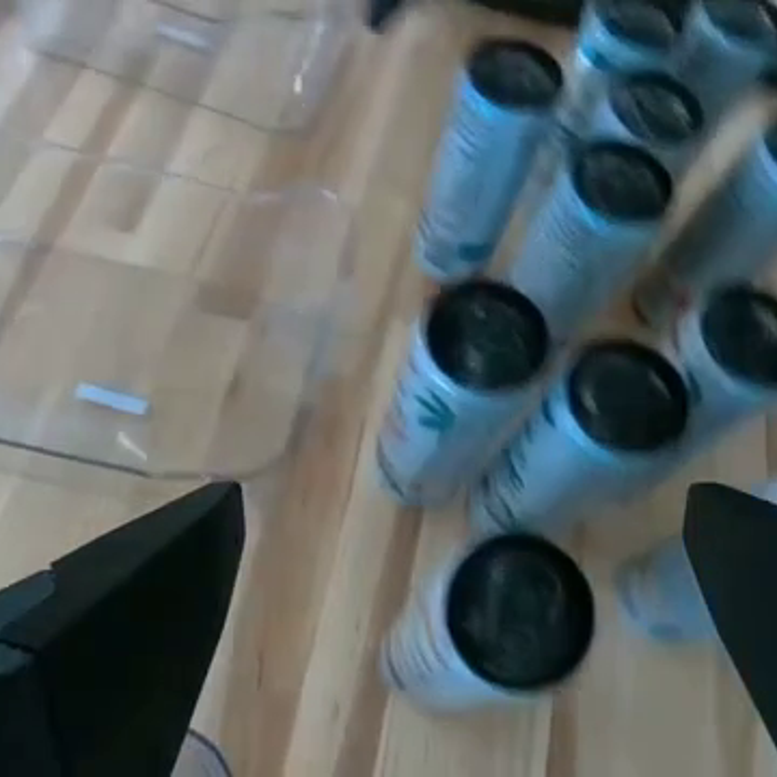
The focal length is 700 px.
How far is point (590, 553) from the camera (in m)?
0.415
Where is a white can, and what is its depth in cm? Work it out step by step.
Location: (594, 227)
Edges: (539, 210), (637, 269)
Apparent size = sqrt((637 - 539)^2 + (269 - 210)^2) = 114 px
Actual size: about 5.7 cm
Depth = focal length * actual size / apparent size = 700 * 5.7 / 114 = 35.0 cm
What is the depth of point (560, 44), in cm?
61.2
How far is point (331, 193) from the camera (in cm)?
50.1
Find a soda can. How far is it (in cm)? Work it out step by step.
Location: (480, 344)
Edges: (399, 375), (518, 416)
Apparent size = sqrt((518 - 399)^2 + (416 - 375)^2) = 126 px
Actual size: about 5.4 cm
Depth = focal length * actual size / apparent size = 700 * 5.4 / 126 = 30.0 cm
